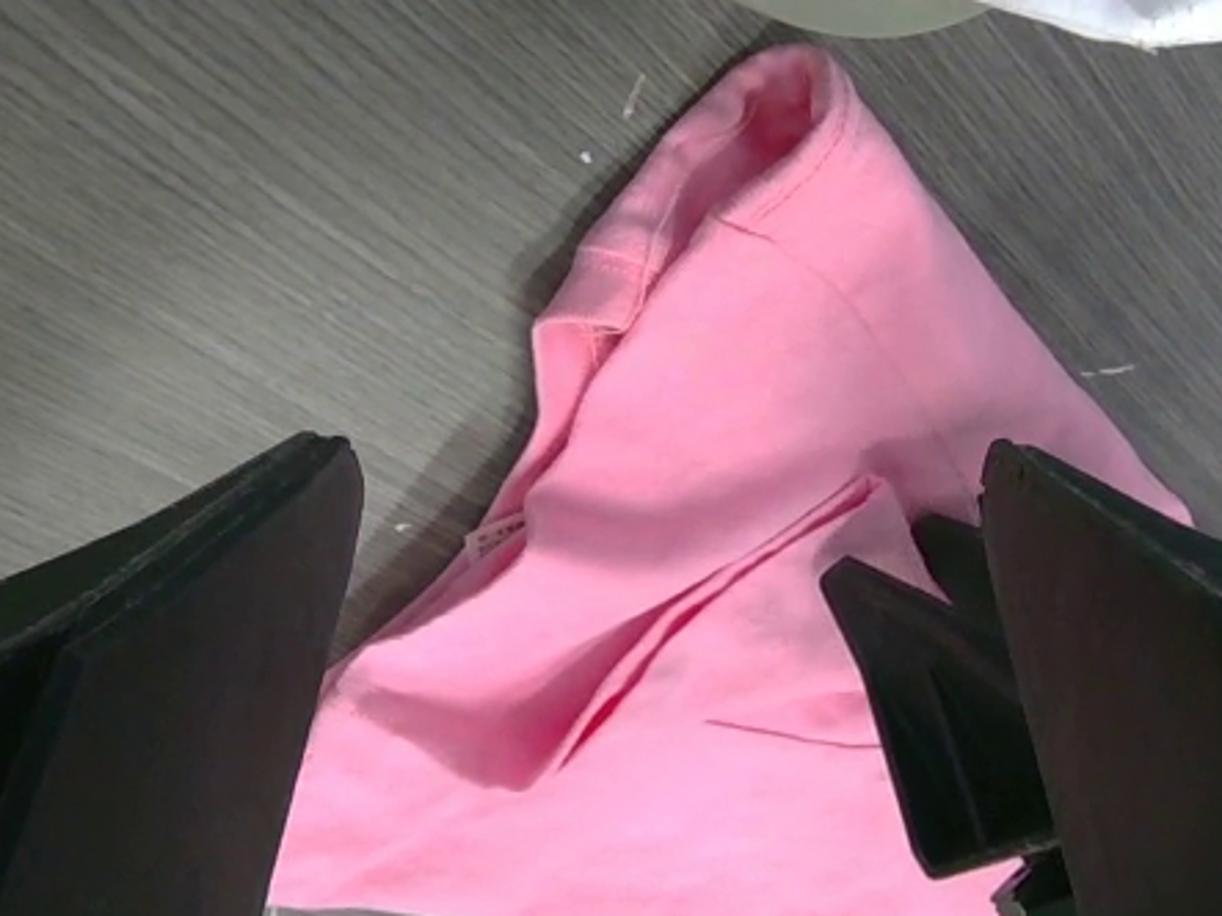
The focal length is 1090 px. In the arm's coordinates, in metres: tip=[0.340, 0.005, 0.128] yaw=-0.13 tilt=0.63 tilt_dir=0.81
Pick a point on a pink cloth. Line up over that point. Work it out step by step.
Pink cloth: pixel (613, 743)
Going straight down, the gripper lands at: (474, 231)
Gap right in the image ~ 0.026 m
Gap up in the image ~ -0.151 m
Image right, in the arm's axes = (cos(yaw), sin(yaw)) = (cos(-0.13), sin(-0.13)) = (0.992, -0.130)
Image up, in the arm's axes = (-sin(yaw), cos(yaw)) = (0.130, 0.992)
Move = gap right * image right + gap up * image up = 0.026 * (0.992, -0.130) + (-0.151) * (0.130, 0.992) = (0.006, -0.153) m
Goal = tip + move = (0.340, 0.005) + (0.006, -0.153) = (0.346, -0.148) m
Distance to move = sqrt(0.006**2 + (-0.153)**2) = 0.153 m
Lined up to begin with (within 0.02 m)? 0.153 >= 0.02, so no
